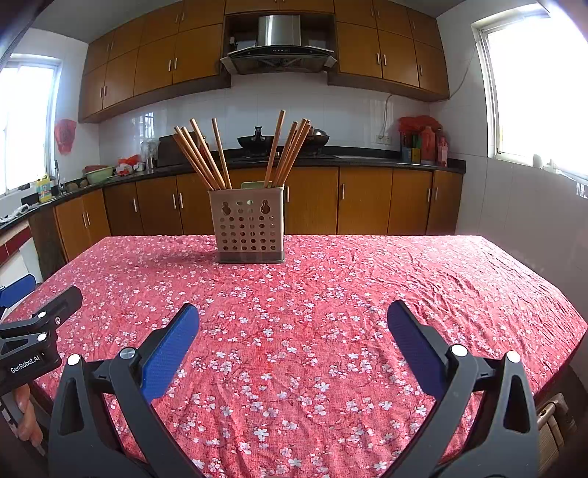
[request] Which is the more faraway one, the point at [293, 319] or the point at [445, 230]?
[reply] point at [445, 230]
